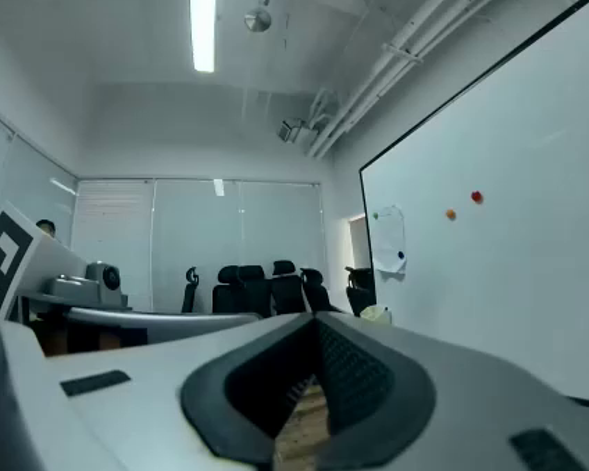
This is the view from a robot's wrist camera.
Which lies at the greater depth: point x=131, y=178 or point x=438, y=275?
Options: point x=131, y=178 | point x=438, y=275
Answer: point x=131, y=178
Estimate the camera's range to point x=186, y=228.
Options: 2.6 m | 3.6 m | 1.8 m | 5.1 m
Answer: 2.6 m
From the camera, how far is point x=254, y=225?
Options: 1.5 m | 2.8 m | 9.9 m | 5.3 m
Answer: 2.8 m
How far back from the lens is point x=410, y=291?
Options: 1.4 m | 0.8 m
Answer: 0.8 m
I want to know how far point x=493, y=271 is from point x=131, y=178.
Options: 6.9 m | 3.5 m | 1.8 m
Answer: 3.5 m
